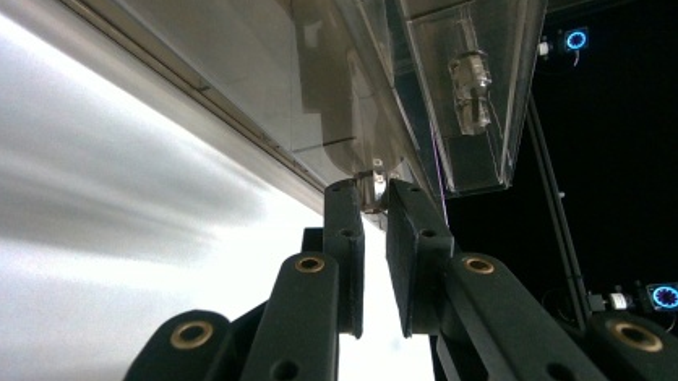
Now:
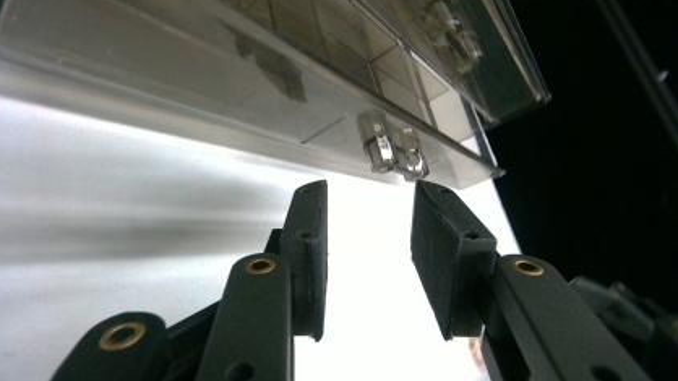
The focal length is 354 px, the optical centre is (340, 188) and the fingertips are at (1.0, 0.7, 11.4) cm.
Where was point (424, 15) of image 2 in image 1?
[457, 63]
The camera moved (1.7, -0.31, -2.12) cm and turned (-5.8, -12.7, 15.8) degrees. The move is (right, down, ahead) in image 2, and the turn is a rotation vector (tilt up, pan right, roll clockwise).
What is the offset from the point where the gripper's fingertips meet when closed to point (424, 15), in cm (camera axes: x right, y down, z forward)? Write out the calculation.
Same point in image 1: (457, 63)
Lens distortion: small
Without the rotation = (457, 63) rotated by (5.8, 12.7, -15.8) degrees = (508, -37)
Shift in x = 508 - 424 = 84 px
Pixels from centre = 508 - 340 = 168 px
Depth = (focal length * move right - pixels from centre * move ahead) / shift = (354 * 1.7 - 168 * (-2.12)) / 84 = (601.8 - (-356.16)) / 84 = 957.96 / 84 = 11.4 cm
Right of the camera = (x - centre x) * depth / focal length = (424 - 340) * 11.4 / 354 = 2.7 cm
Down from the camera = (y - centre y) * depth / focal length = (15 - 188) * 11.4 / 354 = -5.6 cm
Offset = (right, down, depth) - fingertips = (2.7, -5.6, 11.4) - (1.0, 0.7, 11.4) = (1.7, -6.3, 0.0) cm
Would the fingertips close on that exact spot? no
